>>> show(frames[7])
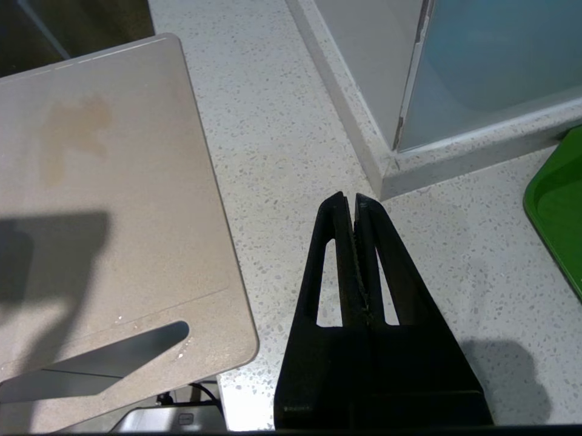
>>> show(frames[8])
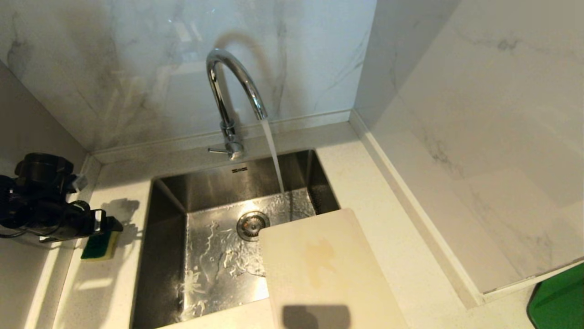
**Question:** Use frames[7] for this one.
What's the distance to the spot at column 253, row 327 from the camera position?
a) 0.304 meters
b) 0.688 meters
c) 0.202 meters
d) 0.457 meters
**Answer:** a

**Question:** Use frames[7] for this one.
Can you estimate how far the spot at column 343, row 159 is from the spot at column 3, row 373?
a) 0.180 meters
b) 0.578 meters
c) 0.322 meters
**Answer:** c

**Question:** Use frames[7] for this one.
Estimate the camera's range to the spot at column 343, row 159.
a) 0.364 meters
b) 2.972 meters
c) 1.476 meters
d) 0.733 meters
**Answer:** a

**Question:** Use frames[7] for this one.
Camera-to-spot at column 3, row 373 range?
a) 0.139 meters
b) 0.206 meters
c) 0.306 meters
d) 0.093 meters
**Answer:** c

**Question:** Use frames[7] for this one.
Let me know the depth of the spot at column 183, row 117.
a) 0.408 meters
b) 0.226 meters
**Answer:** a

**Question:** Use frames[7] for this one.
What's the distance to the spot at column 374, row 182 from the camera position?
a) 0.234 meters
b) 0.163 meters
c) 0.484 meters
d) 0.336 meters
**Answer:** d

